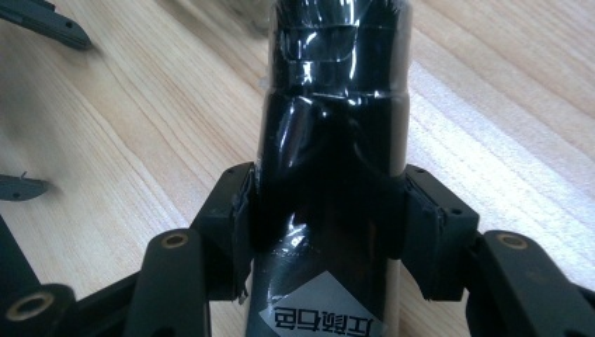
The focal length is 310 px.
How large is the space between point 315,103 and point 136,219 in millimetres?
124

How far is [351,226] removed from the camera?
75 mm

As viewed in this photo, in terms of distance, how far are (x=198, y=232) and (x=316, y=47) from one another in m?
0.051

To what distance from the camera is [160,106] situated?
15.6 centimetres

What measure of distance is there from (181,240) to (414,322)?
96mm

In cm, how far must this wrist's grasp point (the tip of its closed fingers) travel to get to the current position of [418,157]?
4.2

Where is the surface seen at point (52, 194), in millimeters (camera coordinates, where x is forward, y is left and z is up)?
(170, 137, -15)

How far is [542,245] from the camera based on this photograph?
0.108 meters

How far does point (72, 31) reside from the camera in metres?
0.153

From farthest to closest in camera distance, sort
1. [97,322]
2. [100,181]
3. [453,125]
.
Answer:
[100,181], [453,125], [97,322]

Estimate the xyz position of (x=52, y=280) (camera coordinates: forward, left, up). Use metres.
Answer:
(0.164, 0.133, -0.061)

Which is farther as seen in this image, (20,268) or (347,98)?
(20,268)

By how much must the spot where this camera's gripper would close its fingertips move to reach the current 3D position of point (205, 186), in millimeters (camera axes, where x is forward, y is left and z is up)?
(33, 52, -2)

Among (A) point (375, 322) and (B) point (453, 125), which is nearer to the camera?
(A) point (375, 322)

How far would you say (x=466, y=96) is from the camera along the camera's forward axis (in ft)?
0.390

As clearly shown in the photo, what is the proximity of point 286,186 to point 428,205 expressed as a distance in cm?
3.5

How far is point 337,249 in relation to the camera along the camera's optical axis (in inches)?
2.97

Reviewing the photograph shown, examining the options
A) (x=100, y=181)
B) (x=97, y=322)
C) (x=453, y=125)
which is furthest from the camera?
(x=100, y=181)

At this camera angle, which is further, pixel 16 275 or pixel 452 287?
pixel 16 275

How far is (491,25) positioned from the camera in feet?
0.390

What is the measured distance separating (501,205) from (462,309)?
4.0 centimetres

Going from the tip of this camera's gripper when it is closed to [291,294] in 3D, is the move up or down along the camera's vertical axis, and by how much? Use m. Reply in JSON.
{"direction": "down", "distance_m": 0.025}

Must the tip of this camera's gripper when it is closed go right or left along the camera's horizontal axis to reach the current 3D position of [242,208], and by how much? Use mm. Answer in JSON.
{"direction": "left", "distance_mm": 22}

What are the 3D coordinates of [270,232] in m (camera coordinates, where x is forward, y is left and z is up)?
(0.080, 0.007, -0.017)

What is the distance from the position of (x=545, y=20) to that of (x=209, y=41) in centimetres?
14.2

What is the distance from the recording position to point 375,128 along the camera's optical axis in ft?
0.243

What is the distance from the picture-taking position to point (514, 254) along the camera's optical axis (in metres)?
0.061
